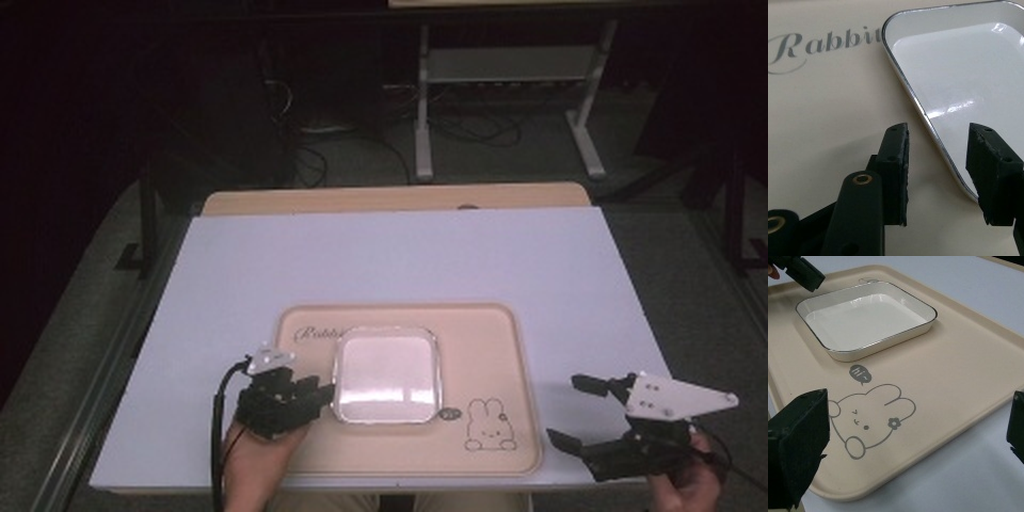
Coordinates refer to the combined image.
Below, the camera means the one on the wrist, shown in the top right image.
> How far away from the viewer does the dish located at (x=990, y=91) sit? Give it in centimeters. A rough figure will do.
18 cm.
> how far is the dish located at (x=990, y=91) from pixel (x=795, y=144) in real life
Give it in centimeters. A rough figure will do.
14 cm.
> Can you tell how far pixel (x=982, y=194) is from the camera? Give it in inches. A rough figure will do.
3 in.
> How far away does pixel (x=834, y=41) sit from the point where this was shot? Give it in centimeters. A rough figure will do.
18 cm.
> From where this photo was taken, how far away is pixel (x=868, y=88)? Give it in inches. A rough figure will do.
6 in.
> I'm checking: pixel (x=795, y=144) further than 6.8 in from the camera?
Nope.
